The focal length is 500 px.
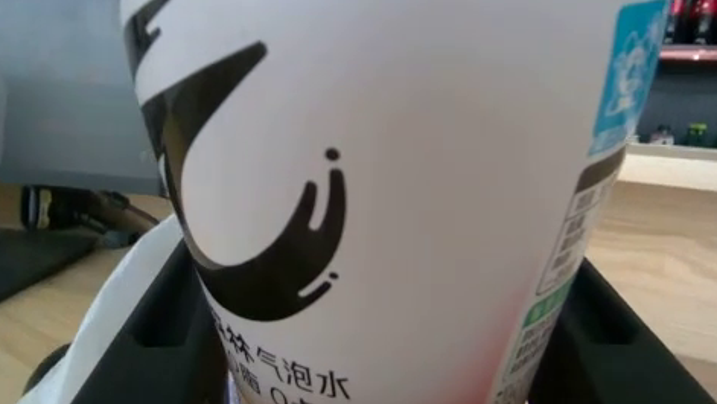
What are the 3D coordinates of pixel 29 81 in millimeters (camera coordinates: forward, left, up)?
(462, 312, 114)

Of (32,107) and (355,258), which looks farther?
(32,107)

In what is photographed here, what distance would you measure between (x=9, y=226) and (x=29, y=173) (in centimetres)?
19.8

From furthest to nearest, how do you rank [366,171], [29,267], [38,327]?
[29,267]
[38,327]
[366,171]

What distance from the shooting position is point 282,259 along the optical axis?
0.203 ft

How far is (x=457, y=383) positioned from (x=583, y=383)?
0.068ft

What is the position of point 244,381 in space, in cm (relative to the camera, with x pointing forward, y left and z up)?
(8.1, 1.9, -3.0)

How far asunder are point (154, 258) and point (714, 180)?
33.3 centimetres

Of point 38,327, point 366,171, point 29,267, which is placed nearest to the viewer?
point 366,171

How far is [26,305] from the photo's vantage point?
42.7cm

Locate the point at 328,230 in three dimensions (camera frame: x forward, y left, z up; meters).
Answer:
(0.058, 0.004, -0.003)

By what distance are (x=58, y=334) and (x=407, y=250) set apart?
422 mm

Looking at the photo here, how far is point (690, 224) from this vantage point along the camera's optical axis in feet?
1.332

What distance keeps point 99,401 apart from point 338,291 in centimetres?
3.9

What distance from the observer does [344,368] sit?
6.9 centimetres

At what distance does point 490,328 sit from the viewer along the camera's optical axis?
0.068m

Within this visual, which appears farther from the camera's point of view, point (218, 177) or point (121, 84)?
point (121, 84)

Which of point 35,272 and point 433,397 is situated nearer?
point 433,397

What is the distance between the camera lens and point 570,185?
0.060 metres

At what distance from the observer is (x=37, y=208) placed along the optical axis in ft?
2.003

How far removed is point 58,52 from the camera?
0.459 metres

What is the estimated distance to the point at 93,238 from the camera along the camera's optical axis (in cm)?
57.3

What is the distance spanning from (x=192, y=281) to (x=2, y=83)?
0.497 m
